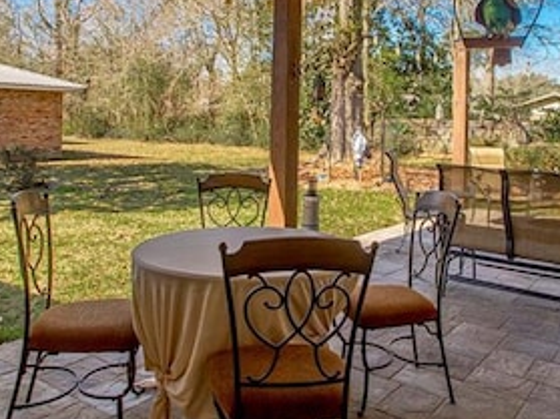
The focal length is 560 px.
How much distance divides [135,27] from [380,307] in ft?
44.6

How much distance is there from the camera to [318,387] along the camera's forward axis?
188 centimetres

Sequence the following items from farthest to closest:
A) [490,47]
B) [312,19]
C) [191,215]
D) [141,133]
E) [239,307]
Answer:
[141,133]
[312,19]
[191,215]
[490,47]
[239,307]

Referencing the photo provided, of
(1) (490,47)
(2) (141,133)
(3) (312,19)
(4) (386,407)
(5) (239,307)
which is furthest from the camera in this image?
(2) (141,133)

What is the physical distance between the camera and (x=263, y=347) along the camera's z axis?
2168 mm

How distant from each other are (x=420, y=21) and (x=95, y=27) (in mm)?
8587

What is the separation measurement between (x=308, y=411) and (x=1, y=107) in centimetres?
1305

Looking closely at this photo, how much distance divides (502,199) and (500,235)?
291 mm

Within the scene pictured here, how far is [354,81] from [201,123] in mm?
5186

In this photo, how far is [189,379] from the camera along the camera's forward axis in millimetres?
2130

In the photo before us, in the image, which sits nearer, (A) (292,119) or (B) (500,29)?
(B) (500,29)

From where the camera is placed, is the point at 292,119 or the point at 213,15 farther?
the point at 213,15

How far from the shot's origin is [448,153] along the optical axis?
37.0 ft

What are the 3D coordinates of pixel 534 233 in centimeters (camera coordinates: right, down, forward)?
(179, 15, 392)

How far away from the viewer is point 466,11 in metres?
9.42

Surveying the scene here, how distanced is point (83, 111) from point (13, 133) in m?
3.01

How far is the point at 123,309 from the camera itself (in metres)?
2.50

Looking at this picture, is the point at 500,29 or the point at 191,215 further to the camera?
the point at 191,215

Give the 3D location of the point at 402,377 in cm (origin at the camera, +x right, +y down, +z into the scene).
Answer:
(63, 83, 298)

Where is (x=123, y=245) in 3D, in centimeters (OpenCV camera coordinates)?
(-162, 34, 609)

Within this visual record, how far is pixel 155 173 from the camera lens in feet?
35.9

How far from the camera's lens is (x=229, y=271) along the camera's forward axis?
1.69 metres

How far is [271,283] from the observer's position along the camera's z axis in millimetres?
2143
